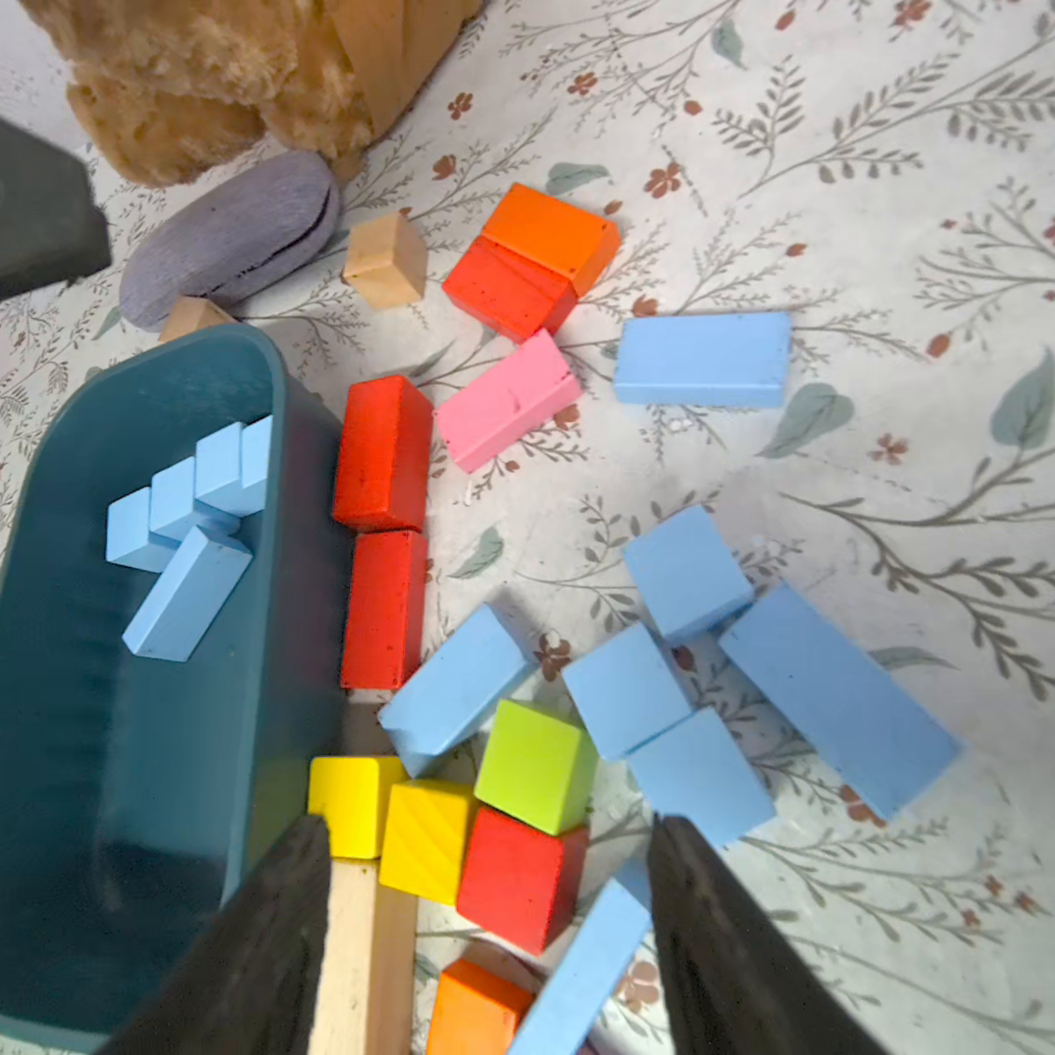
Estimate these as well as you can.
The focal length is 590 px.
Suppose the camera faces due south. Is the red cube at pixel (523, 869) on the west or east side of the blue block at pixel (704, 360)?
a. west
b. east

b.

For someone opposite the camera, to bring the green cube at pixel (540, 753) closer to the light-blue block at pixel (827, 687), should I say move it to your right or left?
a. right
b. left

b.

In standard image pixel coordinates, would the check x(the red cube at pixel (523, 869)) < x(the blue block at pixel (704, 360)) pass?
a. no
b. yes

b.

If the box drawn around the green cube at pixel (540, 753) is expanded until it covers the light-blue block at pixel (827, 687) too, which vertical edge of the box stays where it was, the right or left one?
a. right
b. left

b.

If you slide a card upward over the picture from the bottom, which of the blue block at pixel (704, 360) or the red cube at pixel (523, 869) disappears later?
a. the blue block
b. the red cube

a.

